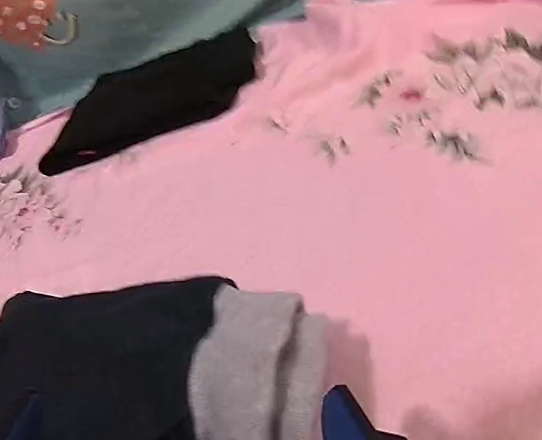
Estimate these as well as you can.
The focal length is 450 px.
Question: Depth to the grey waistband seen at (259, 415), please. Use centimeters.
Answer: 13.4 centimetres

Question: How far is the folded black garment seen at (158, 103) beyond the point seen at (107, 400) as seen from the camera? Use centimeters.
Answer: 31.0 centimetres

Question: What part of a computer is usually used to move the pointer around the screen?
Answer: The mouse or touchpad

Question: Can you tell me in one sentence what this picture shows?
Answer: Folded dark and grey fabric items lie on a pink floral cloth, with a bluish-green fabric at the top left.

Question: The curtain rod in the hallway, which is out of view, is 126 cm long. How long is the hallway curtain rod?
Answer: 126 cm

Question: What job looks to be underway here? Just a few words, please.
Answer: Folding or sorting clothes

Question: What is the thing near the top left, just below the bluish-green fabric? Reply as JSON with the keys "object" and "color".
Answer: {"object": "folded cloth item", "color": "black"}

